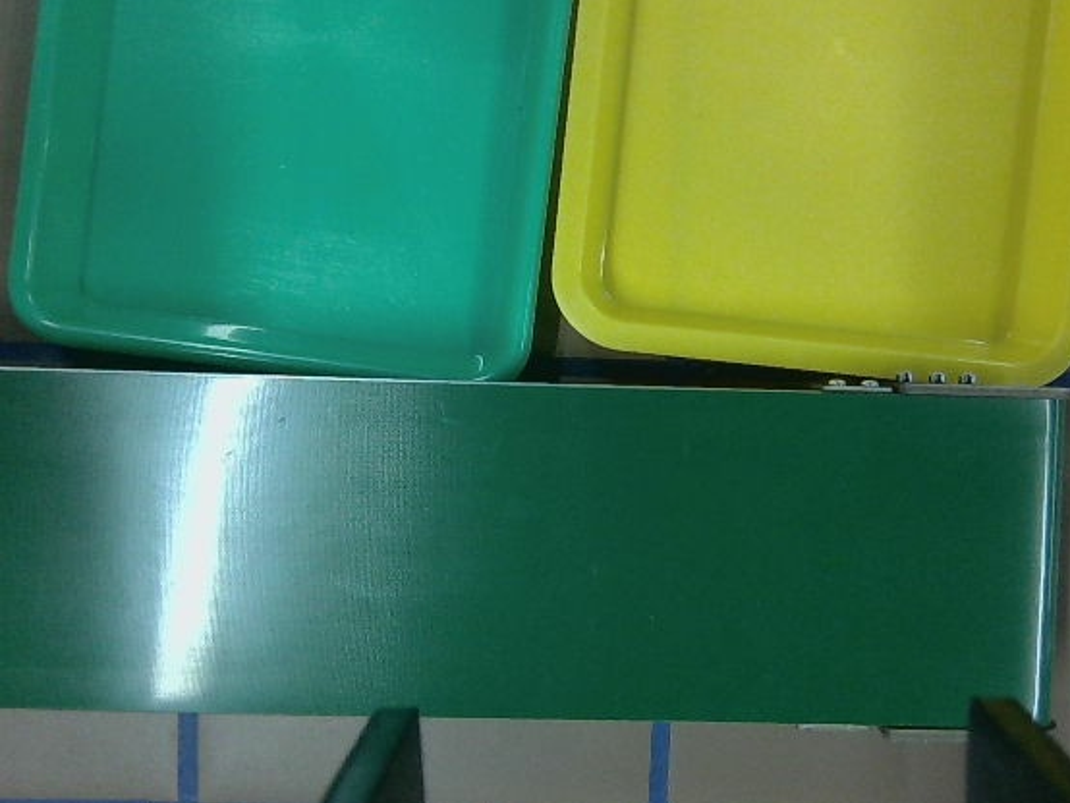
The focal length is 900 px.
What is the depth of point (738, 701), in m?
0.398
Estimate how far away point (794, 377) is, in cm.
46.1
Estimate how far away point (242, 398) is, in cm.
39.0
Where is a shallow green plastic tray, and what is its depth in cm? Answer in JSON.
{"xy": [290, 134], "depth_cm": 45.2}
